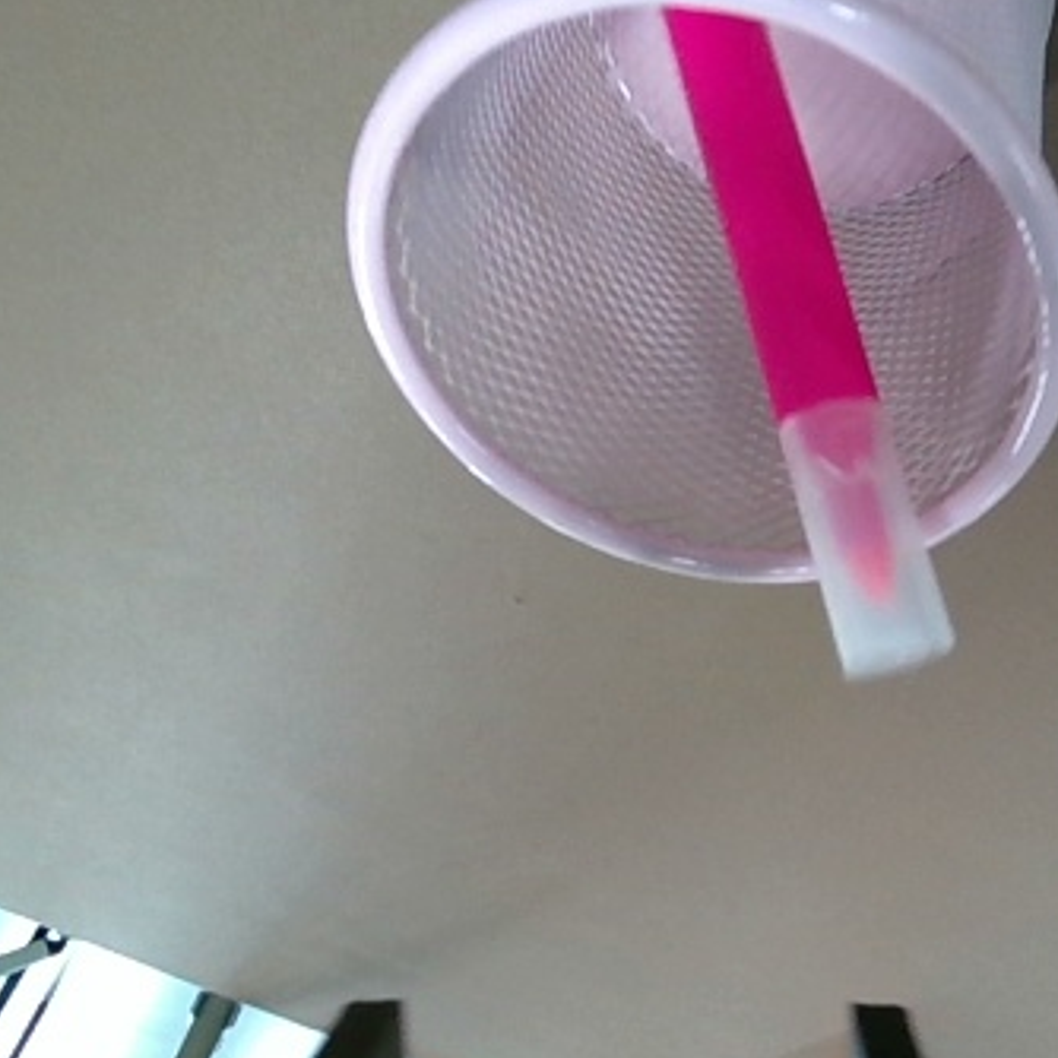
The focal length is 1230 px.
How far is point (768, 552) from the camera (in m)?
0.179
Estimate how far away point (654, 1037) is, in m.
0.605
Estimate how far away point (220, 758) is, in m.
0.470
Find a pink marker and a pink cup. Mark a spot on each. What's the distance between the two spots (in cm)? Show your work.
Pink marker: pixel (774, 207), depth ~ 16.1 cm
Pink cup: pixel (536, 302), depth ~ 18.6 cm
Difference in the image plane ~ 3.5 cm
Depth difference = 18.6 - 16.1 = 2.5 cm
Total distance = sqrt(difference in the image plane**2 + depth difference**2) = sqrt(3.5**2 + 2.5**2) = 4.3 cm
